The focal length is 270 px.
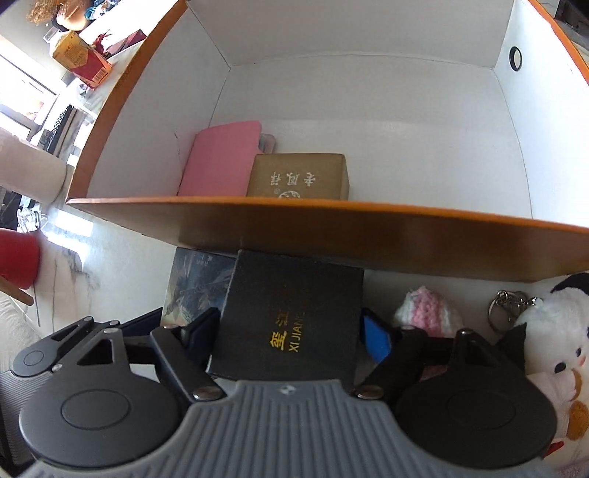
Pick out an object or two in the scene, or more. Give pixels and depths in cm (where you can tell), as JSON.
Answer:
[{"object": "black box", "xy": [295, 316], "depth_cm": 12.8}, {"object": "pink case", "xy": [221, 162], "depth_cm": 20.6}, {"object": "white plush toy", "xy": [552, 342]}, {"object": "tan box", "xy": [298, 177], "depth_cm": 15.7}]

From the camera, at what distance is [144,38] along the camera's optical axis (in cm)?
64.5

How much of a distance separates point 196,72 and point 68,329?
248mm

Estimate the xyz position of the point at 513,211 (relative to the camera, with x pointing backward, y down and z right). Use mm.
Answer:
(-157, -28, 169)

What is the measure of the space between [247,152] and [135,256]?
151mm

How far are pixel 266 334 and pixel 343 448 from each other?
89mm

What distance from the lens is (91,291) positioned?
25.4cm

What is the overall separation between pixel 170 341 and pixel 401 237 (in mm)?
88

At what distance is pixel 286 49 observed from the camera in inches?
9.01

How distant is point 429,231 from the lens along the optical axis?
8.0 centimetres

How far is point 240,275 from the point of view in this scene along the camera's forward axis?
0.456 ft

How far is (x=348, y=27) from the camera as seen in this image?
0.618 ft

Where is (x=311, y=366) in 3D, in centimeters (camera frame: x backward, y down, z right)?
(-12.0, 5.4, 1.0)

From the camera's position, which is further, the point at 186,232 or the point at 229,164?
the point at 229,164

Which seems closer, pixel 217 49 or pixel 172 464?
pixel 172 464

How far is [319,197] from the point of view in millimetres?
151

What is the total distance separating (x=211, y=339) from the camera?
0.405 feet

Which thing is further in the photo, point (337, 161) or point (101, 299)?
point (101, 299)
